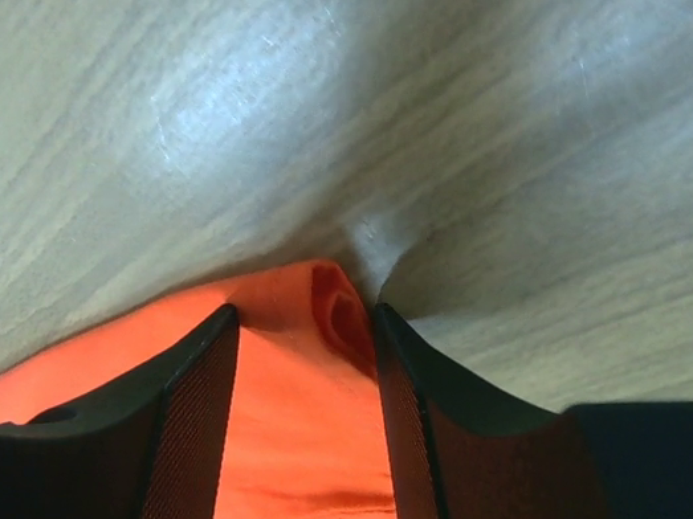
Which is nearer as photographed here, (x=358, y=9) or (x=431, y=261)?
(x=358, y=9)

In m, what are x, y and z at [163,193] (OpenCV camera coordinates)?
(-0.052, -0.019, 0.144)

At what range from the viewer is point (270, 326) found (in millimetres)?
149

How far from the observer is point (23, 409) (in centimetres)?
20.7

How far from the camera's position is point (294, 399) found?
16.8 cm

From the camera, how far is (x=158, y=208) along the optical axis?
5.82 inches

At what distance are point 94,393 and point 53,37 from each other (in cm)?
9.3

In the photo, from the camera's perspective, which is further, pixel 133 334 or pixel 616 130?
pixel 133 334

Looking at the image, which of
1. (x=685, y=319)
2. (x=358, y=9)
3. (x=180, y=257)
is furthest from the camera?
(x=180, y=257)

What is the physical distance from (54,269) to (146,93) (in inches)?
3.17

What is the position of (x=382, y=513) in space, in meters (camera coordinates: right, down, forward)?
(0.013, 0.096, 0.198)

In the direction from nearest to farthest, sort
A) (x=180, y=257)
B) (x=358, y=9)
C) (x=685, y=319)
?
1. (x=358, y=9)
2. (x=685, y=319)
3. (x=180, y=257)

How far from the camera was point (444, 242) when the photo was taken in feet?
0.440

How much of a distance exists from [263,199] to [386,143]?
0.037 meters

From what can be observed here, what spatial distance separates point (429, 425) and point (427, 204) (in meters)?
0.067

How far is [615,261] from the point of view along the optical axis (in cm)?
12.7

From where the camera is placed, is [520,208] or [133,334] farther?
[133,334]

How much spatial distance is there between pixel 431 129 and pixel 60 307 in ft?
0.483

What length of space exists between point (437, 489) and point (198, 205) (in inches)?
4.06

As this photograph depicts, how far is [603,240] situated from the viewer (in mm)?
124

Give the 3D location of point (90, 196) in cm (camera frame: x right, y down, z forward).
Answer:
(-7.6, -1.9, 15.1)

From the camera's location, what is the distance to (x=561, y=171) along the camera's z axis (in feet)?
0.385

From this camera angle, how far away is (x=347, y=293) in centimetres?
14.5
